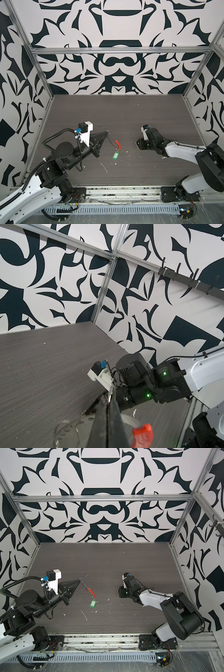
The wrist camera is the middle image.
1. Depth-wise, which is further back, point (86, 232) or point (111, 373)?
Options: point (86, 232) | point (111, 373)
point (86, 232)
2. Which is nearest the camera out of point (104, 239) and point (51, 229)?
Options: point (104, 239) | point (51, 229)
point (51, 229)
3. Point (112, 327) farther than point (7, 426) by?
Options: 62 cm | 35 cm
62 cm
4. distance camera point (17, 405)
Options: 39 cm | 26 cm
39 cm
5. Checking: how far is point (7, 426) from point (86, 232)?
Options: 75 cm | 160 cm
75 cm
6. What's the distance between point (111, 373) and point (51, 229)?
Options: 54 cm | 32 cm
54 cm
